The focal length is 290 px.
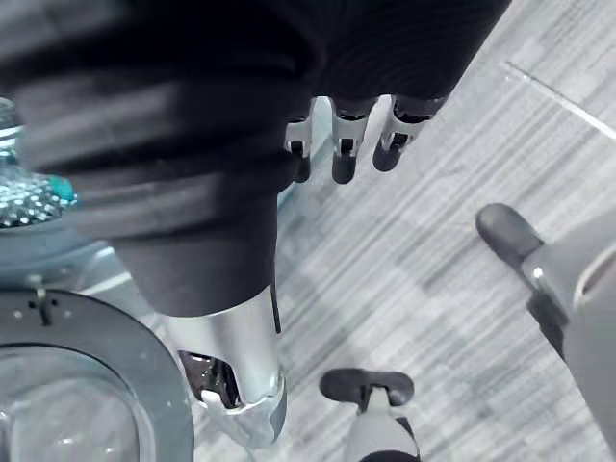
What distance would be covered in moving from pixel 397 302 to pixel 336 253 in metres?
0.152

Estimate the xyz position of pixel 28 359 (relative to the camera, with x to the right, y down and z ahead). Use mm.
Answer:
(-311, 134, 327)

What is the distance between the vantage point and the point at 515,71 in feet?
1.678

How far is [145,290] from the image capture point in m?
0.063

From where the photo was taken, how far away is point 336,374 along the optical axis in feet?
1.934

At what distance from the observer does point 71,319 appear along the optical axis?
376 millimetres

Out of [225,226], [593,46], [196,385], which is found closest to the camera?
[225,226]

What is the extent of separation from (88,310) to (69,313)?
0.069 ft

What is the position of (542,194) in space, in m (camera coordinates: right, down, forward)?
(0.405, -0.079, 0.487)

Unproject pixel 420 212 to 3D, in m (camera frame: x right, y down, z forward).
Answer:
(0.228, -0.057, 0.556)

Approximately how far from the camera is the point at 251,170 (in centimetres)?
5.2

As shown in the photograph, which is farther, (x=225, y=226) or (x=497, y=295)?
(x=497, y=295)

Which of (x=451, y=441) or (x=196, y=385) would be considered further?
(x=451, y=441)

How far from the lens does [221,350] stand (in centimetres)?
7.0

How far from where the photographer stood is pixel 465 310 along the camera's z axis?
0.521 m

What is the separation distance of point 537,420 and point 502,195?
383 millimetres

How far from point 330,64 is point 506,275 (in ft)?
1.863

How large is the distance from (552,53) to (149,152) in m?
0.711

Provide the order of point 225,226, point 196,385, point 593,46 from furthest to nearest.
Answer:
point 593,46
point 196,385
point 225,226

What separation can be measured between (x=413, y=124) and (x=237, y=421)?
0.137 meters

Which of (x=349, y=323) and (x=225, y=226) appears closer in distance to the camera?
(x=225, y=226)

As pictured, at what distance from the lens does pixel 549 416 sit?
477 mm

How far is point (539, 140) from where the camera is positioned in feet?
1.617
